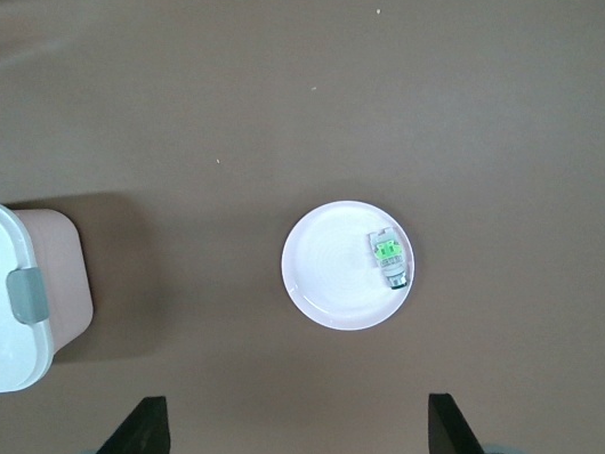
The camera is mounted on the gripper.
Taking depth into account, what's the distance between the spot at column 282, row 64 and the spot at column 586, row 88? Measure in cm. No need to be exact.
40 centimetres.
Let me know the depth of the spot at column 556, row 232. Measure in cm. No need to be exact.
58 centimetres.
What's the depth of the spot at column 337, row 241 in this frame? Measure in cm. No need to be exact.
62 centimetres.
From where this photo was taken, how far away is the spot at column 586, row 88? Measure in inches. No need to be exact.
22 inches.
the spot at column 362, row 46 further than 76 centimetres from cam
No.
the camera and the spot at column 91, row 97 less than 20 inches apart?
No.
